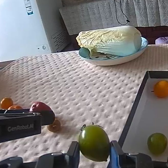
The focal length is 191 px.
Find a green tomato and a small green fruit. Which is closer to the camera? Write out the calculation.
Green tomato: pixel (94, 143), depth ≈ 13.6 cm
Small green fruit: pixel (156, 143), depth ≈ 22.8 cm
Depths: 13.6 < 22.8
Closer to the camera: green tomato
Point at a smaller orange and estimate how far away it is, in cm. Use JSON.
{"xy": [162, 88], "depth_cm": 32.3}
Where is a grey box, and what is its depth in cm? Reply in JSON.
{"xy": [131, 114], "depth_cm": 26.7}
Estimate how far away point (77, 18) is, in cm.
186.0
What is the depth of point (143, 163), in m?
0.09
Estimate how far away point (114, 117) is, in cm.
32.8
